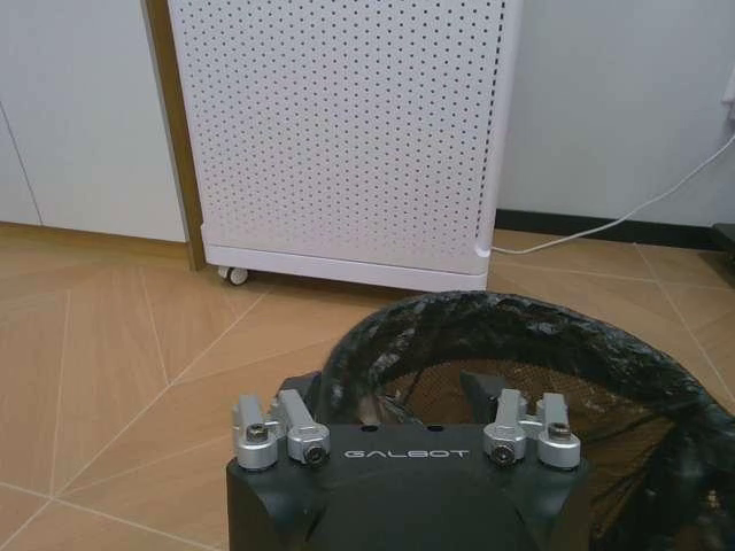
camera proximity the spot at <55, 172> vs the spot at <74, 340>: spot at <74, 340>
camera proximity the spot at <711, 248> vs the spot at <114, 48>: spot at <114, 48>
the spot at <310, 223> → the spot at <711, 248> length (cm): 102
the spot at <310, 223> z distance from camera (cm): 82
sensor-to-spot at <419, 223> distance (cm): 77
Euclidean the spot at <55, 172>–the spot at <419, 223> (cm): 82
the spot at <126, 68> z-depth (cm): 83
